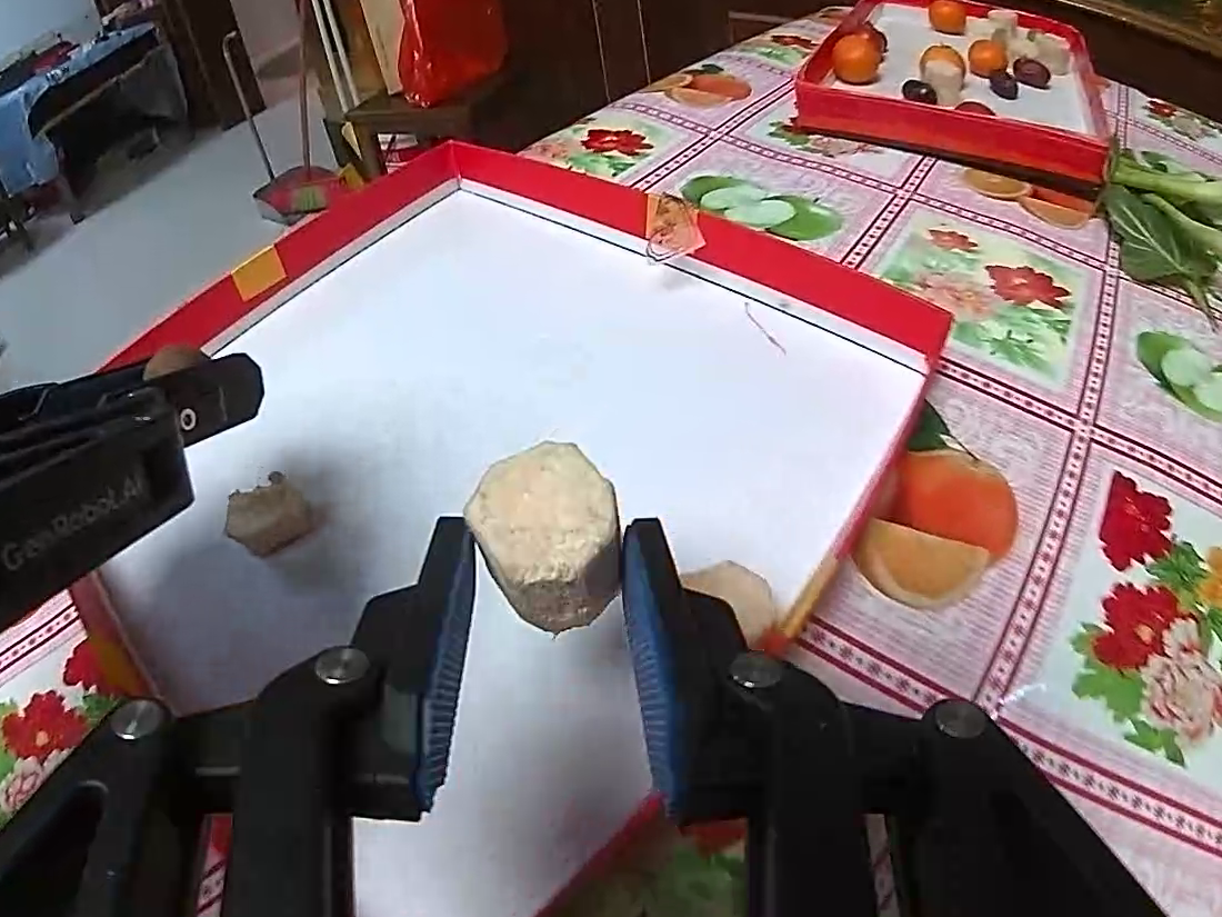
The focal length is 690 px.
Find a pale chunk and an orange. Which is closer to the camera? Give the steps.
Pale chunk: pixel (541, 516), depth ≈ 11.1 cm
Orange: pixel (949, 496), depth ≈ 18.7 cm
Depths: 11.1 < 18.7
Closer to the camera: pale chunk
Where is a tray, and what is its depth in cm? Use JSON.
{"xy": [1053, 135], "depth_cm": 27.9}
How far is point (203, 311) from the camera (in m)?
0.278
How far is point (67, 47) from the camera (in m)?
3.150
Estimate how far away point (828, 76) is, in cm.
42.1
